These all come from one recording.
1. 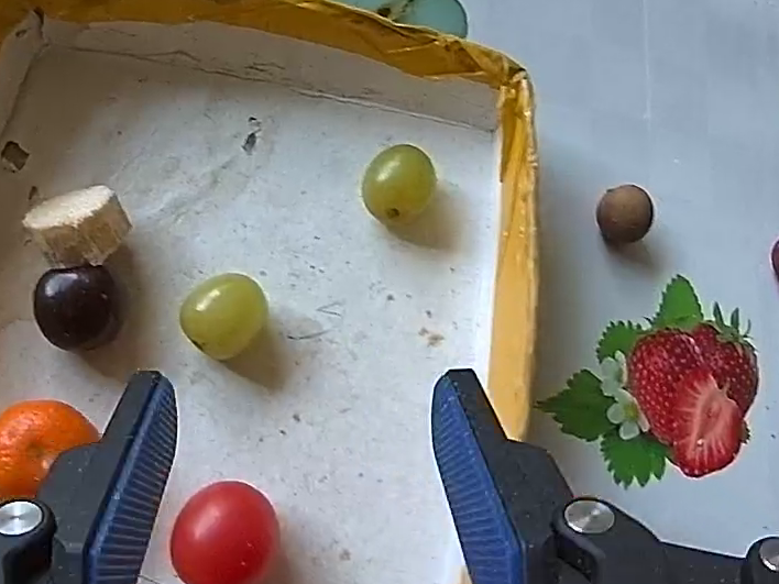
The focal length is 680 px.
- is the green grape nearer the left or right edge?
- left
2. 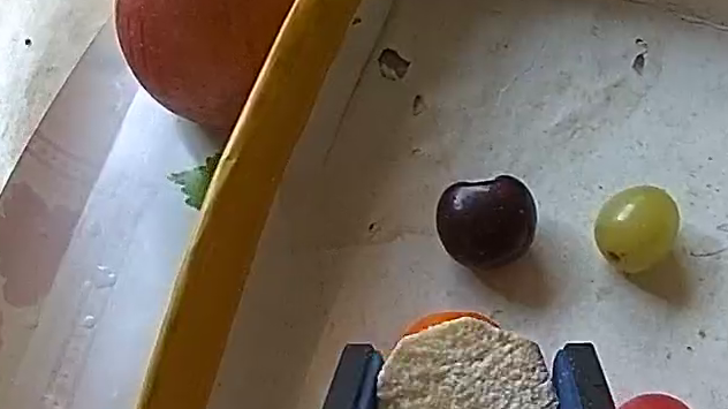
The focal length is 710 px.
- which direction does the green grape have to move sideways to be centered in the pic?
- left
